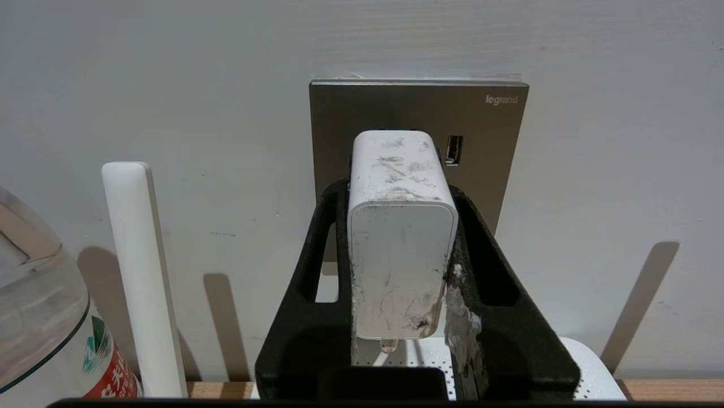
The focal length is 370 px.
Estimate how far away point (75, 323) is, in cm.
13.2
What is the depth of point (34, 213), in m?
0.133
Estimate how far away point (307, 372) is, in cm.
6.7
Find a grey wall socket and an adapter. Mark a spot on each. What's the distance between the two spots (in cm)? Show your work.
Grey wall socket: at (486, 131), depth ≈ 15.6 cm
Adapter: at (402, 238), depth ≈ 9.9 cm
Offset across the image ≈ 5.8 cm
Depth offset = 15.6 - 9.9 = 5.7 cm
Distance = √(offset across the image² + depth offset²) = √(5.8² + 5.7²) = 8.1 cm
